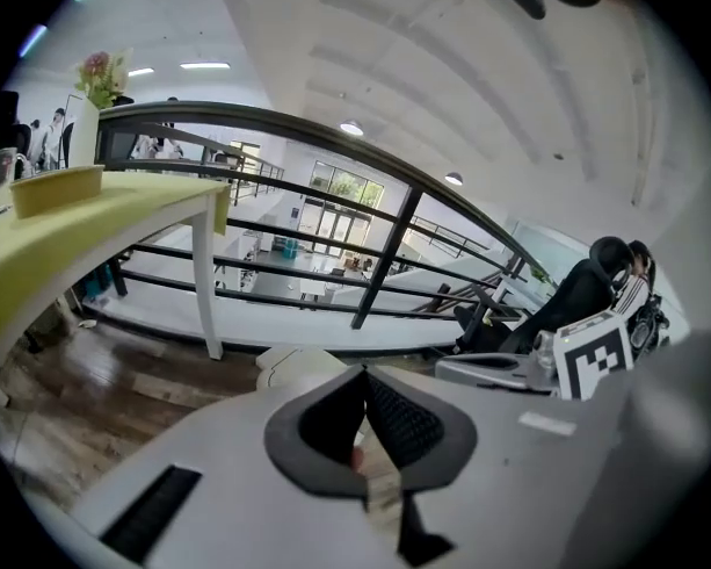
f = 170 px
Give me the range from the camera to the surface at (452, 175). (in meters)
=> around 4.285 m
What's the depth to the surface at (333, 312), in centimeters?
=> around 112.8 cm
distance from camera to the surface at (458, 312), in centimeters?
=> around 100.5 cm
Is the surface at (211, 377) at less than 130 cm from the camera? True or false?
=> true
